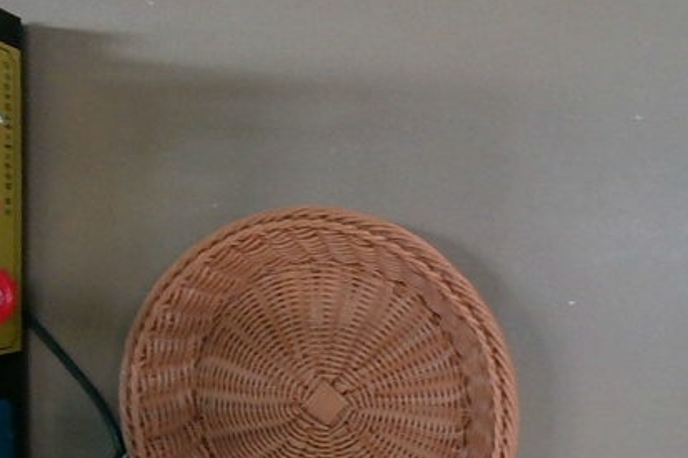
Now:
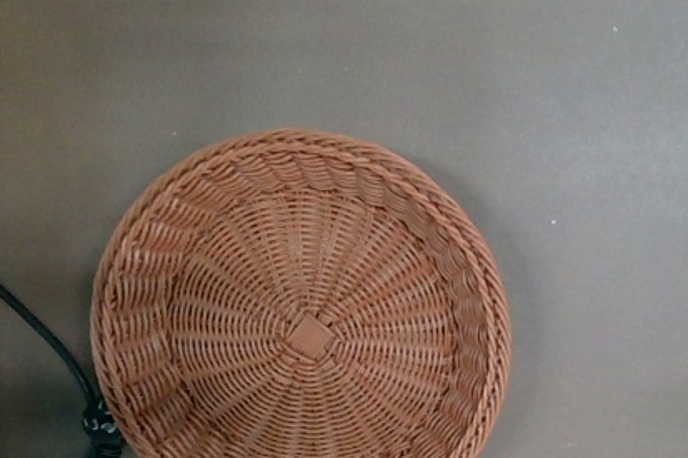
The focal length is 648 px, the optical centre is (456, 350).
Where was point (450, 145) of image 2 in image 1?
[471, 225]
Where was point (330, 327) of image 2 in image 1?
[345, 395]
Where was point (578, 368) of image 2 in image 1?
[593, 451]
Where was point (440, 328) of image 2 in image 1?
[453, 403]
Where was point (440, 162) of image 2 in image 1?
[461, 240]
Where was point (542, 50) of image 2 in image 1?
[564, 137]
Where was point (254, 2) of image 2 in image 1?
[294, 89]
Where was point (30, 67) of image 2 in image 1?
[95, 144]
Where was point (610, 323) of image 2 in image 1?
[627, 407]
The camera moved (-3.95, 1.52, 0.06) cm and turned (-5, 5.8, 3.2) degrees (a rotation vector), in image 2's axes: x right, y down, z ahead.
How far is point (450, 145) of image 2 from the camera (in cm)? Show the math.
Match in image 1: (471, 225)
Lens distortion: small
Corrected for the turn = (471, 225) rotated by (5, -5.8, -3.2) degrees = (396, 166)
Disparity in x = 396 - 450 = -54 px
Pixels from centre = 396 - 456 = -60 px
Depth = (focal length × move right - pixels from centre × move ahead) / disparity = (648 × (-3.95) - (-60) × 0.06) / (-54) = (-2559.6 - (-3.6)) / (-54) = -2556 / (-54) = 47.3 cm
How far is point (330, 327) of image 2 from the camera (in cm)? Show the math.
Match in image 1: (345, 395)
Lens distortion: small
Corrected for the turn = (345, 395) rotated by (5, -5.8, -3.2) degrees = (278, 347)
Disparity in x = 278 - 330 = -52 px
Pixels from centre = 278 - 456 = -178 px
Depth = (focal length × move right - pixels from centre × move ahead) / disparity = (648 × (-3.95) - (-178) × 0.06) / (-52) = (-2559.6 - (-10.68)) / (-52) = -2548.92 / (-52) = 49.0 cm
